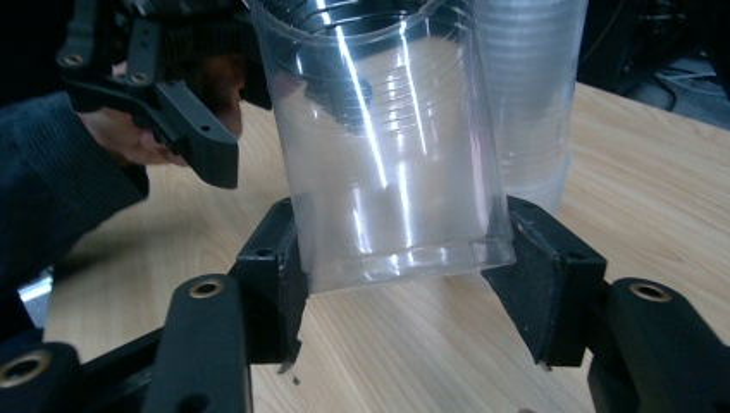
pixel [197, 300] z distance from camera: 6.5 centimeters
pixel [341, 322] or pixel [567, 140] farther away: pixel [341, 322]
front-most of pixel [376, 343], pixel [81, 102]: pixel [81, 102]
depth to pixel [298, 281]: 8.1 centimeters
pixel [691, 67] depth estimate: 164.6 centimeters
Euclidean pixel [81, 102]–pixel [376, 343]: 19.9 centimeters
